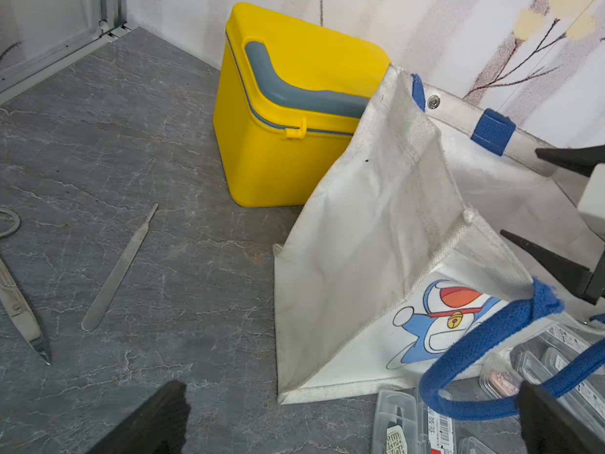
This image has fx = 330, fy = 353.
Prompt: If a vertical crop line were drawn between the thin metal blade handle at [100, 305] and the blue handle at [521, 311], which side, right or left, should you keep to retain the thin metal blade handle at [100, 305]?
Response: left

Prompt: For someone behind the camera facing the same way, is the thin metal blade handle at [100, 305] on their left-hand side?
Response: yes

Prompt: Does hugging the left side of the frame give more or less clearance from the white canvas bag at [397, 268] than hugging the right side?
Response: more

